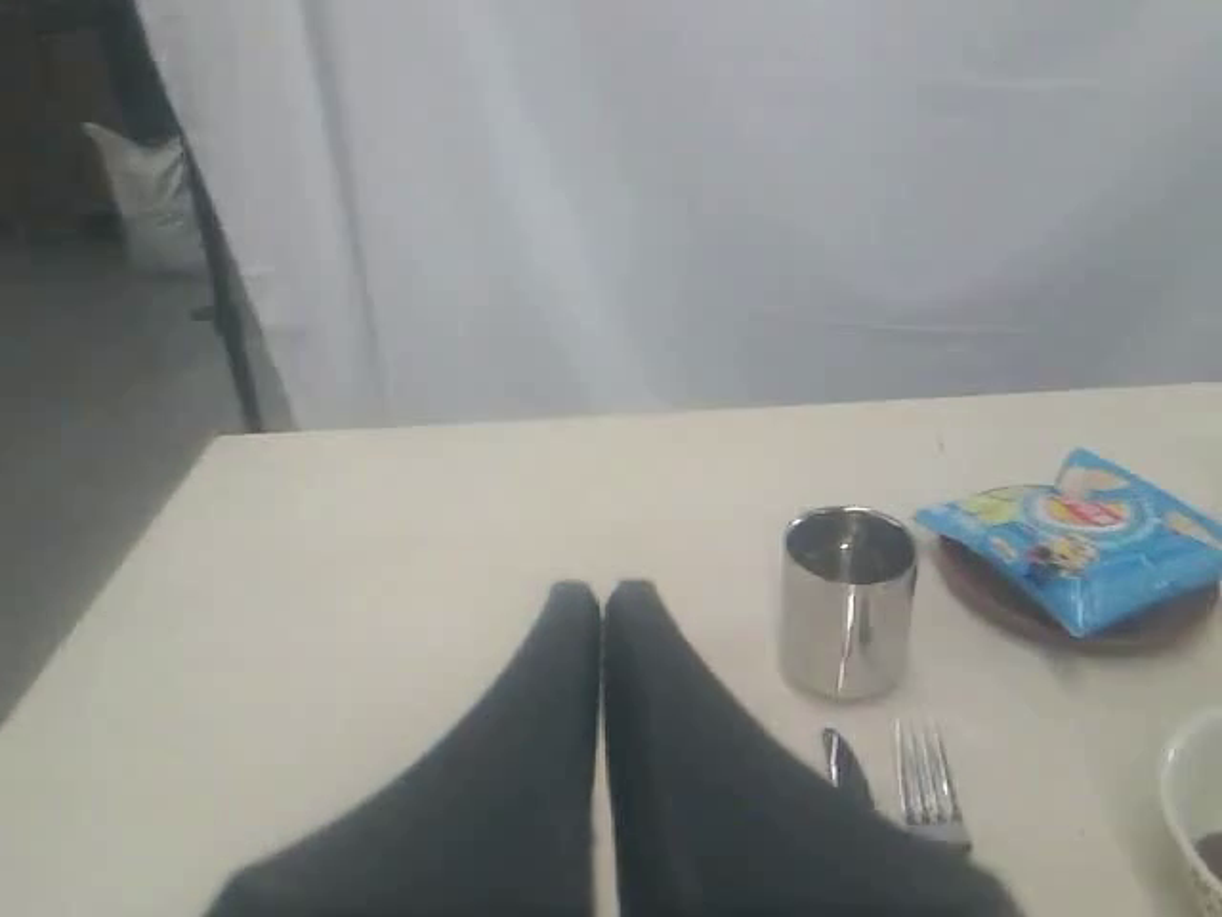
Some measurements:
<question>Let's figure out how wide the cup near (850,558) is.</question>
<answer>6.3 cm.</answer>
